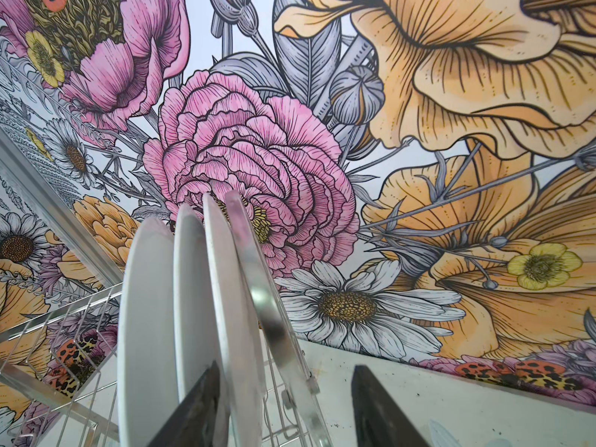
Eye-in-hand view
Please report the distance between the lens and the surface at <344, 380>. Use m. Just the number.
0.460
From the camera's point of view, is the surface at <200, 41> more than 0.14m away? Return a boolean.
True
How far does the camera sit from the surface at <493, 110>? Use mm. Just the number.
229
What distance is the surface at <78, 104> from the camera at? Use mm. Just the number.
373
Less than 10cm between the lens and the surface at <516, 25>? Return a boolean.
False
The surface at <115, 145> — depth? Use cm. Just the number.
39.6
